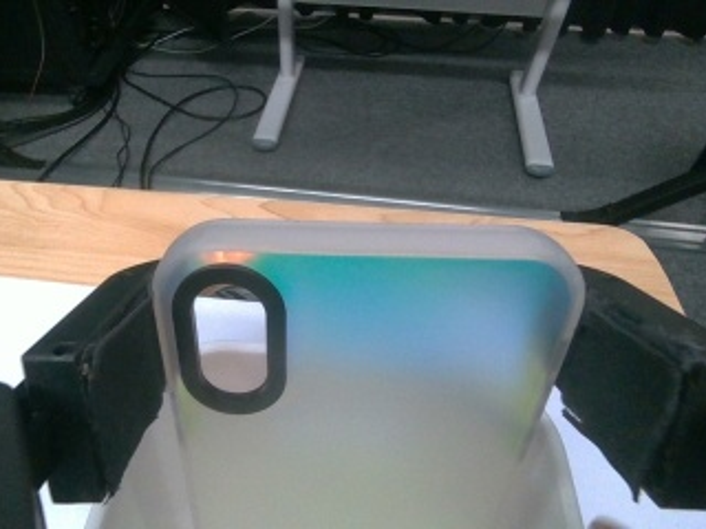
From the spot at x=568, y=166 to the frosted translucent case at x=371, y=373 it is 1455 mm.
The image puts the frosted translucent case at x=371, y=373 at a depth of 82 mm.
The distance between the lens and the spot at x=18, y=115 is 1311 mm.
Comparing how far the spot at x=464, y=296 and the spot at x=568, y=166 are from the camera, the farther is the spot at x=568, y=166.
Judging by eye, the spot at x=265, y=444 is 87 mm from the camera.
